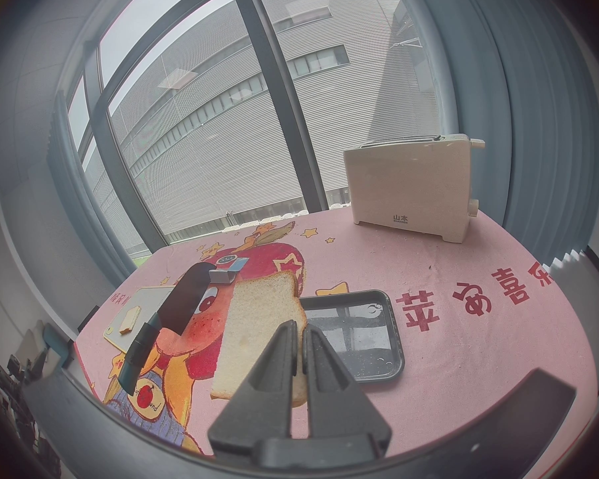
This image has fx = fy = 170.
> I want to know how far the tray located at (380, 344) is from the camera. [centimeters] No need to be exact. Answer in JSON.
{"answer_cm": 15}
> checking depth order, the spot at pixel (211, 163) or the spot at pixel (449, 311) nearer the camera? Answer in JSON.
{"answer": "spot at pixel (449, 311)"}
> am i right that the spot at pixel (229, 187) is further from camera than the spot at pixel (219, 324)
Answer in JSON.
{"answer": true}
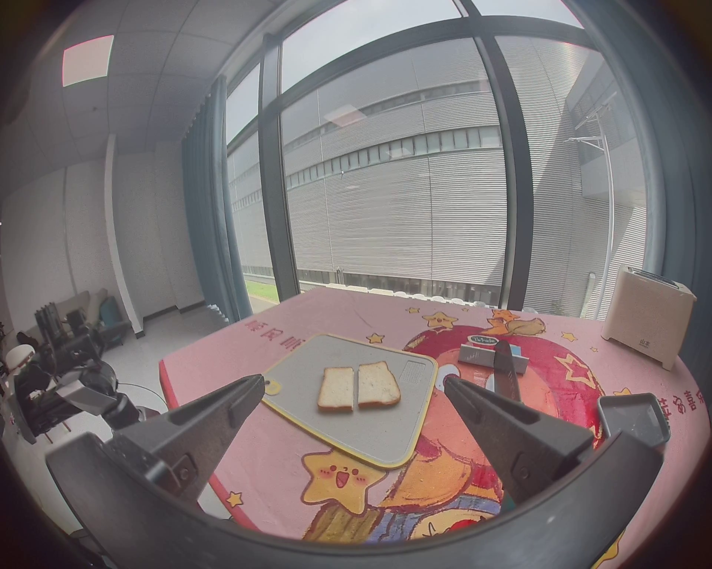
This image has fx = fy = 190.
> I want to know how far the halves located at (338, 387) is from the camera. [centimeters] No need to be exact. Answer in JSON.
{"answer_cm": 25}
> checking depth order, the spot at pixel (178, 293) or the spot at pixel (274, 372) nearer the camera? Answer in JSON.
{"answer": "spot at pixel (274, 372)"}
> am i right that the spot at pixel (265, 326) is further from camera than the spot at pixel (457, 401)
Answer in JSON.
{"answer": true}
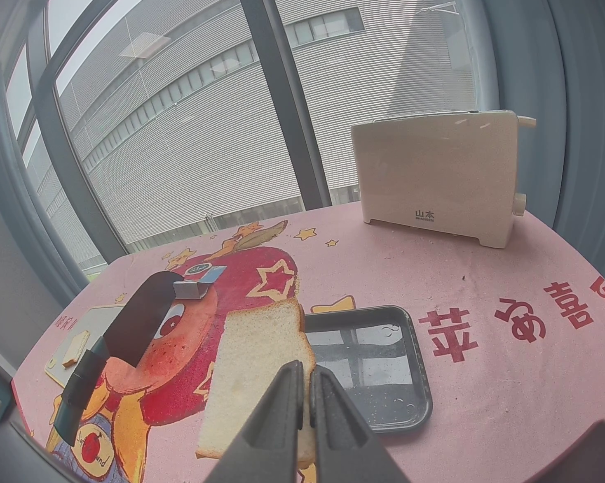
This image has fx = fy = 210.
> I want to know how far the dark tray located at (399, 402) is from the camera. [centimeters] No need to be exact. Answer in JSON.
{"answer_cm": 12}
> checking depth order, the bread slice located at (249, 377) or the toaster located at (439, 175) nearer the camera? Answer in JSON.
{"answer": "bread slice"}
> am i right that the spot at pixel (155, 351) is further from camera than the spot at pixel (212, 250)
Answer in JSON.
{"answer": false}
